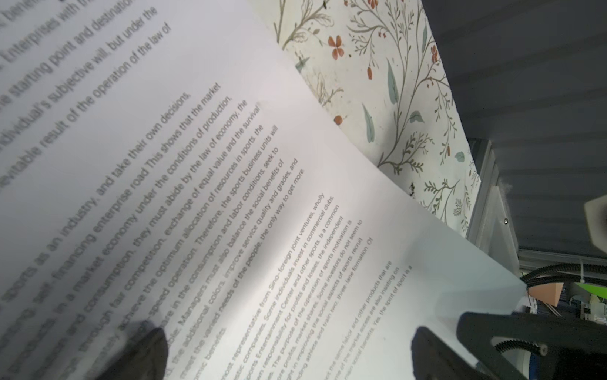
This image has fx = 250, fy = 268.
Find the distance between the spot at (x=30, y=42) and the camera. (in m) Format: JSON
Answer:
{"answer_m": 0.071}
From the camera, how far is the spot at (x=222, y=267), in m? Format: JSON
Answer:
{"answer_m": 0.110}
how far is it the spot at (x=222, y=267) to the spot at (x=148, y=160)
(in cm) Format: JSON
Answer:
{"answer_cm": 5.2}
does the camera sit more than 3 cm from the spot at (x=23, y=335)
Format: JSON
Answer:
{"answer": true}
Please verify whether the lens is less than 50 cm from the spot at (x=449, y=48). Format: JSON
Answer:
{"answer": true}
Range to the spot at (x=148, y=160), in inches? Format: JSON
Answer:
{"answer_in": 3.6}
